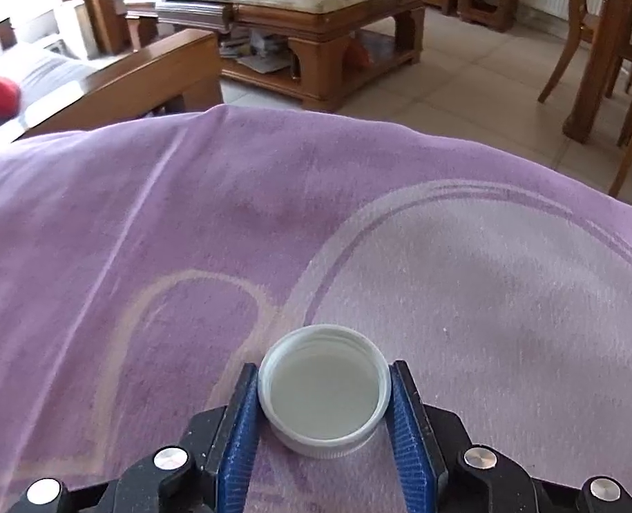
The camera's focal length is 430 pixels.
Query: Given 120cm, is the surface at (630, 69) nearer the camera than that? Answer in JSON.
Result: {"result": false}
